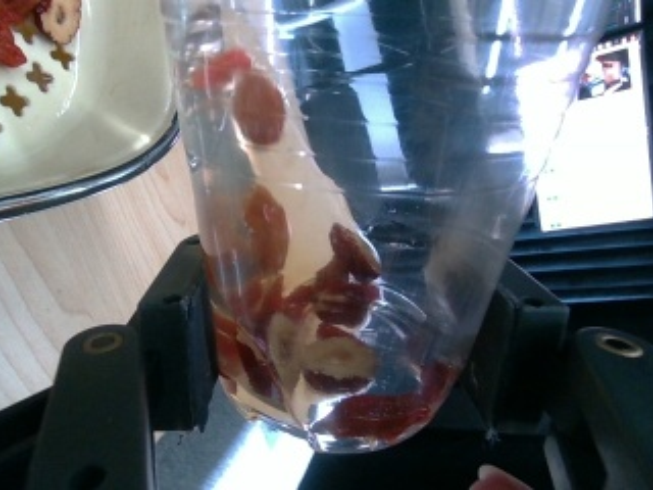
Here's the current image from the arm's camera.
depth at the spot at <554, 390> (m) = 0.076
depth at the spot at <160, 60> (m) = 0.124
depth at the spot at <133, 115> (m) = 0.118
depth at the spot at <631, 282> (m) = 2.637
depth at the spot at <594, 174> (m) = 2.315
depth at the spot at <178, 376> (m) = 0.070
